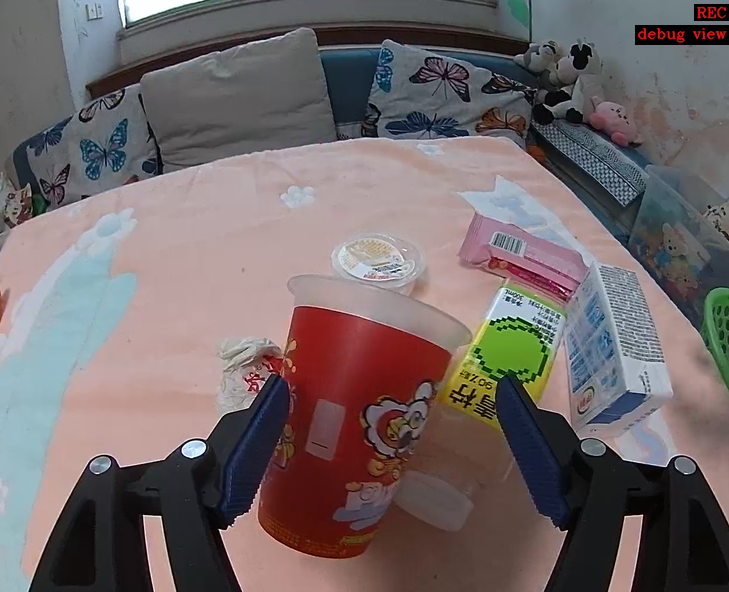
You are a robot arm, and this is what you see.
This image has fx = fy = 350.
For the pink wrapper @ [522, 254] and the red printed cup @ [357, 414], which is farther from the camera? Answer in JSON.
{"result": "pink wrapper"}
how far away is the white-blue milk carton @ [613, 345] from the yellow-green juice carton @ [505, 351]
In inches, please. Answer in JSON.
{"result_in": 2.7}
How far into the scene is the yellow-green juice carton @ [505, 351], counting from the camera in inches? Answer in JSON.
{"result_in": 7.3}
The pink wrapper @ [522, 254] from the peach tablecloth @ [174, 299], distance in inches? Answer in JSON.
{"result_in": 11.8}
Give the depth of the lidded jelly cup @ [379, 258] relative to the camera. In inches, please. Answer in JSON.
{"result_in": 10.2}
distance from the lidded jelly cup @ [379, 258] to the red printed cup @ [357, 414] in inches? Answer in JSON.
{"result_in": 6.1}
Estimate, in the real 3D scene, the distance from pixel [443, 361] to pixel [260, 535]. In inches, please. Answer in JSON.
{"result_in": 5.5}
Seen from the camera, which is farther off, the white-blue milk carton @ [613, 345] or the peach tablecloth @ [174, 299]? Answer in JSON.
{"result": "peach tablecloth"}
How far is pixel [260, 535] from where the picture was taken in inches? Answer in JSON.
{"result_in": 6.1}
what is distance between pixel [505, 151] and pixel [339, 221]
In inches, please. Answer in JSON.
{"result_in": 11.9}
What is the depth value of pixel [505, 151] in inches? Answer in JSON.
{"result_in": 18.3}
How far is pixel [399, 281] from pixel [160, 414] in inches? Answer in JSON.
{"result_in": 7.6}
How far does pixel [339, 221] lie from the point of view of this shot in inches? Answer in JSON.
{"result_in": 13.6}
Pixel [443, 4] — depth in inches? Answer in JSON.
{"result_in": 53.4}
